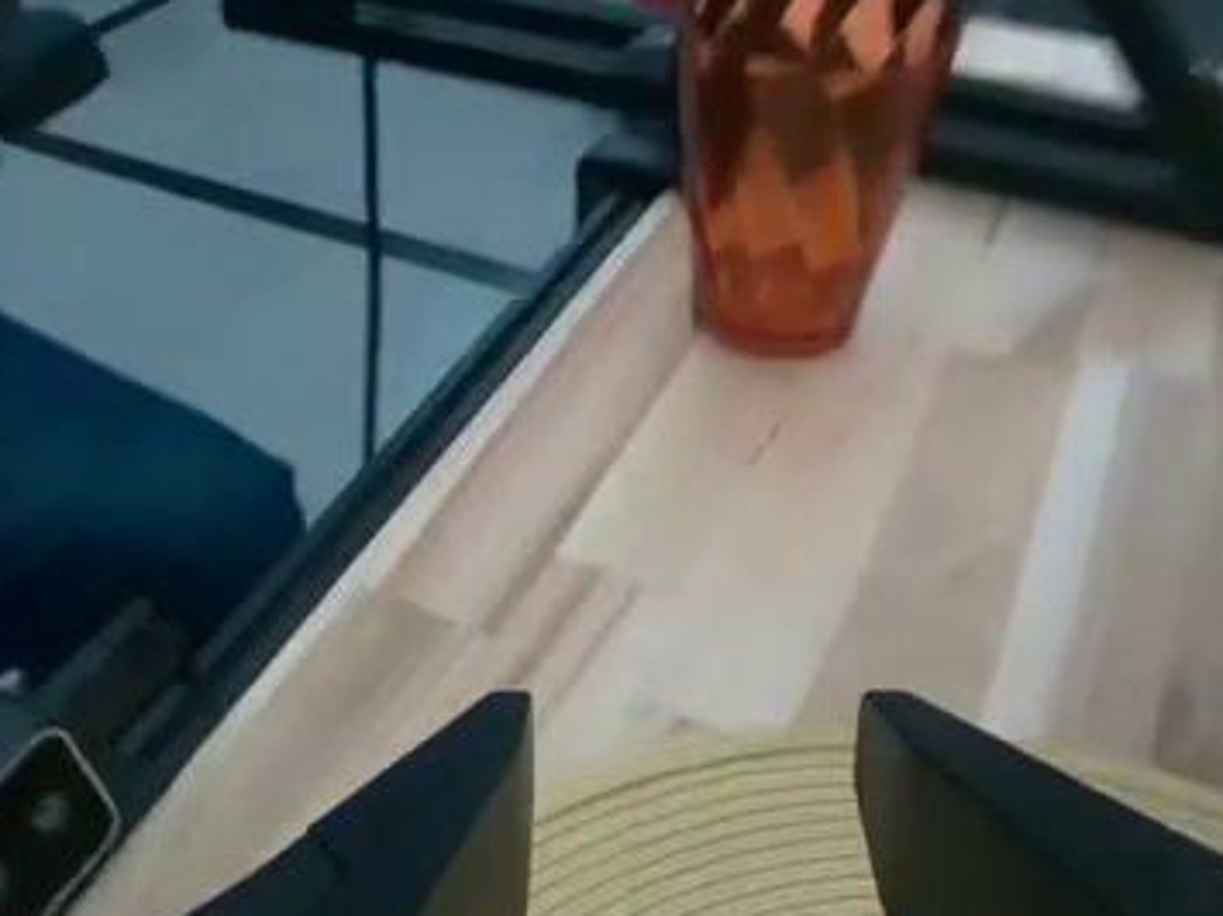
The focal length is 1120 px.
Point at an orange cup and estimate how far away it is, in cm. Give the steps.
Location: (814, 32)
Edges: (683, 149), (913, 163)
Apparent size = sqrt((913 - 683)^2 + (163 - 149)^2) = 230 px
Physical size: about 7.4 cm
Depth = focal length * physical size / apparent size = 1120 * 7.4 / 230 = 36.0 cm
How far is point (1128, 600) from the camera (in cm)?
33.2
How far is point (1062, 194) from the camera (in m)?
0.48
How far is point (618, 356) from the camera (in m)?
0.41
